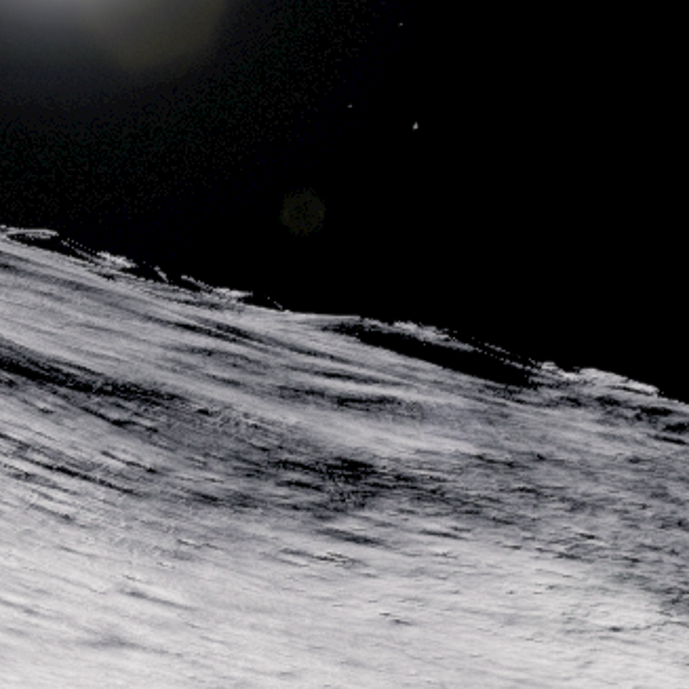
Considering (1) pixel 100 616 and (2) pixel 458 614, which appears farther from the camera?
(2) pixel 458 614

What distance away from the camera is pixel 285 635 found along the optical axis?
586 inches

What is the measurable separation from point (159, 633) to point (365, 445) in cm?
3663

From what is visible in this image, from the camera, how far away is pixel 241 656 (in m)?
12.4

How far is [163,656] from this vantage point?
36.6 ft

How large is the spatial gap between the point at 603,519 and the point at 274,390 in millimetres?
31494

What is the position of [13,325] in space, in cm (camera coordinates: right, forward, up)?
(-2338, 4876, 135)

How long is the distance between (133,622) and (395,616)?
347 inches

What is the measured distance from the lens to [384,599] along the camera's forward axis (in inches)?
814

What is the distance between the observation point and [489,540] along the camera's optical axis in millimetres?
32868

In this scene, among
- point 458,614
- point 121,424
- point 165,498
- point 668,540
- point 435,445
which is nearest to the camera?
point 458,614

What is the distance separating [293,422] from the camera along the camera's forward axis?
49435 millimetres

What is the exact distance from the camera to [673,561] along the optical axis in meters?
38.1

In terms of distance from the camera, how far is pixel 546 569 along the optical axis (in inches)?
1184

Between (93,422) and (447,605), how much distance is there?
1902 centimetres

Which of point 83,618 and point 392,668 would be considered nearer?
point 83,618

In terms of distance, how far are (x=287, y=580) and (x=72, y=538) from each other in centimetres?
614

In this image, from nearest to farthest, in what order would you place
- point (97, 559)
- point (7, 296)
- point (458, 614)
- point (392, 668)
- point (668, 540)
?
1. point (392, 668)
2. point (97, 559)
3. point (458, 614)
4. point (668, 540)
5. point (7, 296)

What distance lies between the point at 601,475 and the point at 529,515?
79.6 feet

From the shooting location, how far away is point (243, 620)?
1519 centimetres

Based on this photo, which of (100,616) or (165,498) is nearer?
(100,616)

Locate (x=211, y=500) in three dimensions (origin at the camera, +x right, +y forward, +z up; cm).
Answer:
(-521, 2741, -619)

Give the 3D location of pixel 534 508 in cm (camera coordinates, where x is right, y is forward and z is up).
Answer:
(1189, 4220, -1023)
